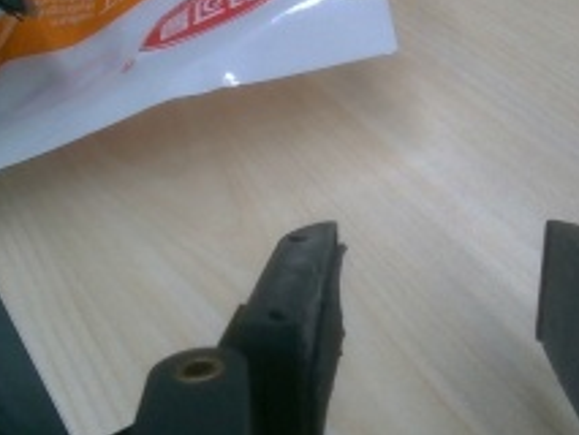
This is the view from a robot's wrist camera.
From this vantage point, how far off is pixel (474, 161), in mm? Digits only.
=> 151
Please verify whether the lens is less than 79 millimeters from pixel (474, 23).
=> Nope
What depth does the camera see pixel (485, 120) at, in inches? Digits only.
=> 6
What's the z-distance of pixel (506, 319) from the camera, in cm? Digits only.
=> 13
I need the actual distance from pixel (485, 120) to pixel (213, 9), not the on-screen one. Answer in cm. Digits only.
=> 9
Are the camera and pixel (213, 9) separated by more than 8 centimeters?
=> Yep
